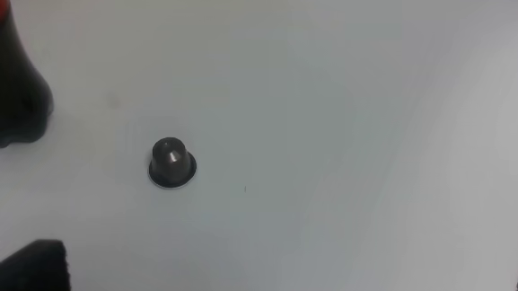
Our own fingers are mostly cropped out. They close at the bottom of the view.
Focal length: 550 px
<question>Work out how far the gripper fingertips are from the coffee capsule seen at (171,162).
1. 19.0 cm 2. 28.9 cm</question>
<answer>2. 28.9 cm</answer>
